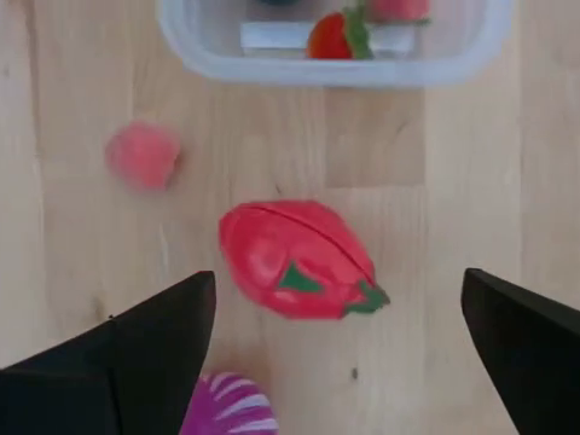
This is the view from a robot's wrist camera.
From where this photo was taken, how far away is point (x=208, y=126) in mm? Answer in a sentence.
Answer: The depth of point (x=208, y=126) is 191 millimeters.
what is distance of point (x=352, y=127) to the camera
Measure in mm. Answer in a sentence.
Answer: From the lens, point (x=352, y=127) is about 188 millimeters away.
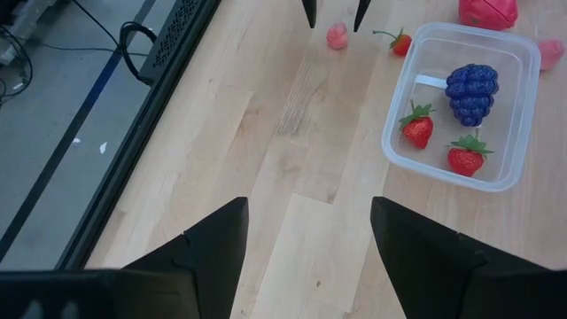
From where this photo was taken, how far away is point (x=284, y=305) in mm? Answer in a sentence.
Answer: The depth of point (x=284, y=305) is 292 millimeters.
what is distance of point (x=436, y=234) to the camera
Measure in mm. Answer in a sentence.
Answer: From the lens, point (x=436, y=234) is about 73 millimeters away.
